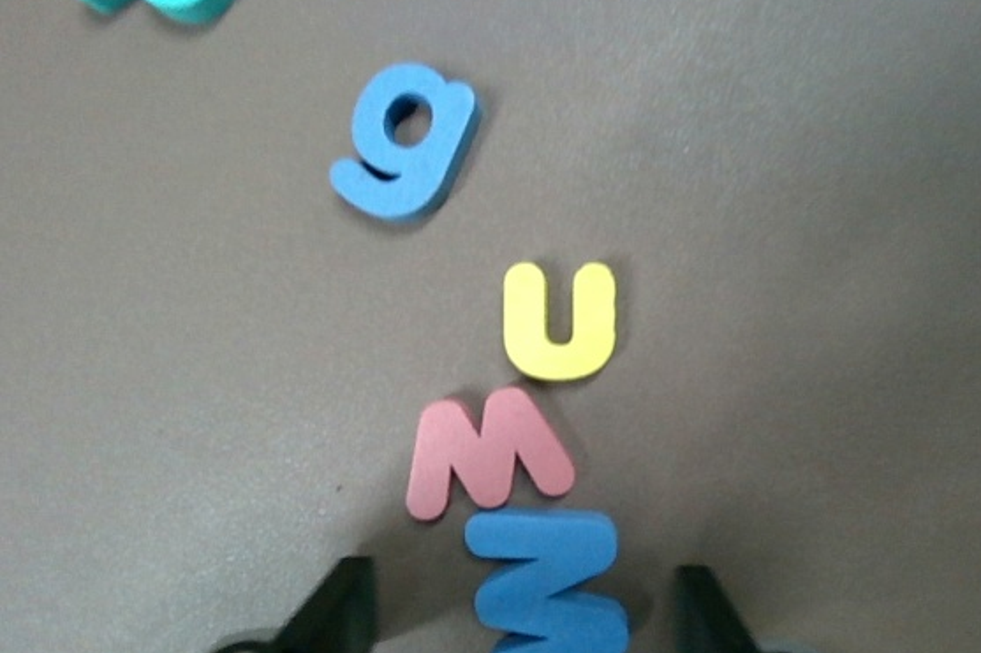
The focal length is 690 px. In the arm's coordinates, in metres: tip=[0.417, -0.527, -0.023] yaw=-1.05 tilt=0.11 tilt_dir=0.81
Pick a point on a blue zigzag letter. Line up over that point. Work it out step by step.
Blue zigzag letter: at (550, 601)
Spot straight below the gripper: (526, 605)
Offset right in the picture ≈ 0.007 m
Offset up in the picture ≈ 0.009 m
Picture right, in the arm's axes = (cos(yaw), sin(yaw)) = (cos(-1.05), sin(-1.05)) = (0.498, -0.867)
Picture up, in the arm's axes = (-sin(yaw), cos(yaw)) = (0.867, 0.498)
Move = offset right · picture right + offset up · picture up = 0.007 · (0.498, -0.867) + 0.009 · (0.867, 0.498) = (0.011, -0.002) m
Goal = tip + move = (0.417, -0.527) + (0.011, -0.002) = (0.428, -0.529) m
Distance to move = √(0.011² + (-0.002)²) = 0.011 m
Lined up before the move (within 0.02 m)? 0.011 < 0.02, so yes
